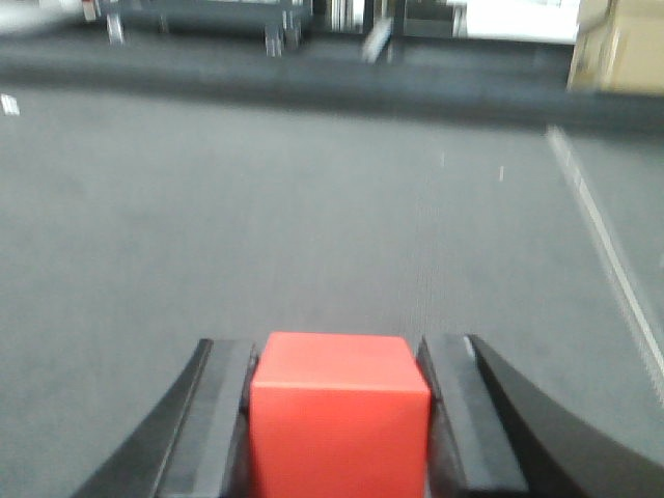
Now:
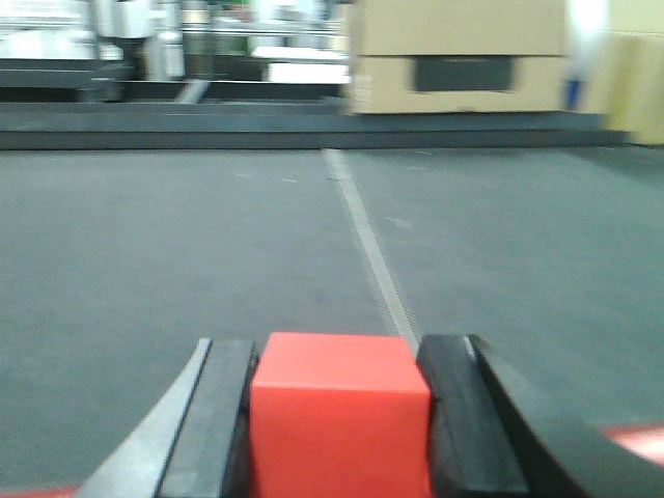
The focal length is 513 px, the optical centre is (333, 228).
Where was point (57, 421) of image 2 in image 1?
[45, 388]
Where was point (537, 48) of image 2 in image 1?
out of view
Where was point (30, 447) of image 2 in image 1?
[17, 416]
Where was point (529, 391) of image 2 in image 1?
on the gripper
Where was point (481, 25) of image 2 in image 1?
out of view
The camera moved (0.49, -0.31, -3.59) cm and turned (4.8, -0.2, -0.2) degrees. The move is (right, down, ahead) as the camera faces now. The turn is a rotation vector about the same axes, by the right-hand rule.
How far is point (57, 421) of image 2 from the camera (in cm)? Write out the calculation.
In image 1: (45, 388)
Lens distortion: small
With the camera's turn undone = (45, 388) rotated by (-4.8, 0.2, 0.2) degrees = (38, 435)
Disparity in x = 38 - 57 = -19 px
Pixels from centre = 38 - 333 = -295 px
Depth = (focal length * move right - pixels from centre * move ahead) / disparity = (513 * 0.49 - (-295) * (-3.59)) / (-19) = (251.37 - 1059.05) / (-19) = -807.68 / (-19) = 42.5 cm
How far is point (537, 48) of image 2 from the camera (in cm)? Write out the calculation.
In image 1: out of view, so can't triangulate
Depth by eye: about 110.7 cm
